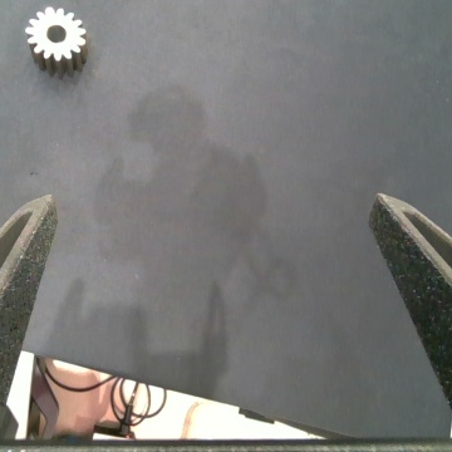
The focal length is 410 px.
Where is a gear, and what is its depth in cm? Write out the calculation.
Pixel: (58, 35)
Opposite edges: (32, 50), (85, 32)
Span in pixels = sqrt((85 - 32)**2 + (50 - 32)**2) = 56 px
Real span ~ 4.1 cm
Distance from the camera = focal length * real span / span in pixels = 410 * 4.1 / 56 = 30.0 cm
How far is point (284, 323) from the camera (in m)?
0.324
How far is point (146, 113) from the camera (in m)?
0.329
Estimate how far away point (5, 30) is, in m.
0.318
